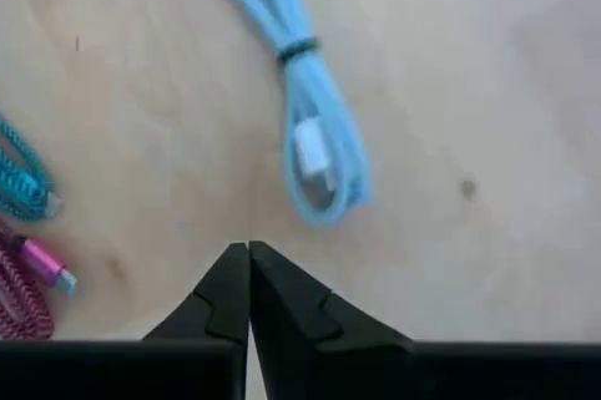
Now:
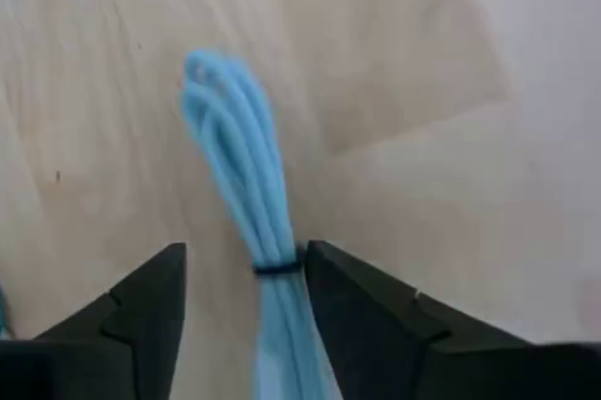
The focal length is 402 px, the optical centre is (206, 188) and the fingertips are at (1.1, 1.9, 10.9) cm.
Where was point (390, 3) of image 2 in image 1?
out of view
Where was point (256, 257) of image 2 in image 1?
[280, 42]
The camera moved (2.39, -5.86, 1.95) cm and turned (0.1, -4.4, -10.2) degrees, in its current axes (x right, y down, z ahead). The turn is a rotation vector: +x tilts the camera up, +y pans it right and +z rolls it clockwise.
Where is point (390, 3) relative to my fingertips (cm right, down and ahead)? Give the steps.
Match in image 1: out of view, so can't triangulate
Depth: about 11.2 cm
Right of the camera = (x - centre x) * depth / focal length = (390 - 206) * 11.2 / 402 = 5.1 cm
Down from the camera = (y - centre y) * depth / focal length = (3 - 188) * 11.2 / 402 = -5.2 cm
Offset = (right, down, depth) - fingertips = (5.1, -5.2, 11.2) - (1.1, 1.9, 10.9) = (4.0, -7.1, 0.3) cm
Would the fingertips close on that exact spot? no
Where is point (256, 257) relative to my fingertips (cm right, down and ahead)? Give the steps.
Match in image 1: (280, 42)
Lens distortion: small
Without the rotation = (280, 42) rotated by (-0.1, 4.4, 10.2) degrees = (338, 58)
Shift in y = 58 - 257 = -199 px
Pixels from centre = 58 - 188 = -130 px
Depth = (focal length * move down - pixels from centre * move ahead) / shift = (402 * (-5.86) - (-130) * 1.95) / (-199) = (-2355.72 - (-253.5)) / (-199) = -2102.22 / (-199) = 10.6 cm
Right of the camera = (x - centre x) * depth / focal length = (256 - 206) * 10.6 / 402 = 1.3 cm
Down from the camera = (y - centre y) * depth / focal length = (257 - 188) * 10.6 / 402 = 1.8 cm
Offset = (right, down, depth) - fingertips = (1.3, 1.8, 10.6) - (1.1, 1.9, 10.9) = (0.2, -0.1, -0.3) cm
Would the fingertips close on that exact spot? yes
